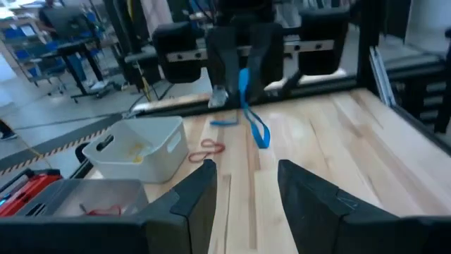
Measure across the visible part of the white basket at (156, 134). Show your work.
Real size ≈ 21.6 cm
Opposite edges: (85, 155), (187, 148)
Apparent size = sqrt((187 - 85)^2 + (155 - 148)^2) = 102 px
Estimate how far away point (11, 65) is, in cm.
485.5
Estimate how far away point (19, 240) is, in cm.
3.6
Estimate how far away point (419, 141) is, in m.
0.408
